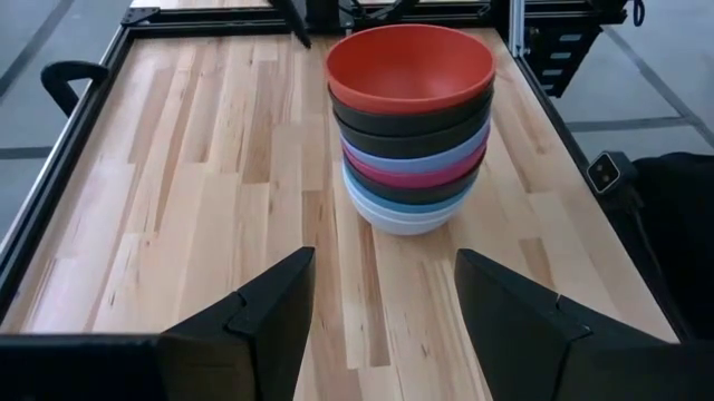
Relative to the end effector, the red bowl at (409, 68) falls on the right.
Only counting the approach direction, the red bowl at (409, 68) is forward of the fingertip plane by 29.0 cm.
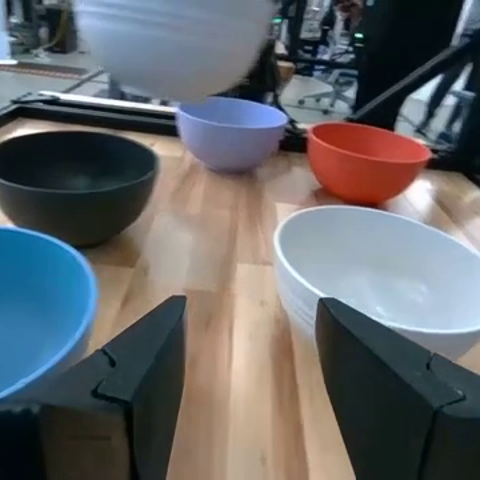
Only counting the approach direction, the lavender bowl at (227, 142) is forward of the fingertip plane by 43.7 cm.
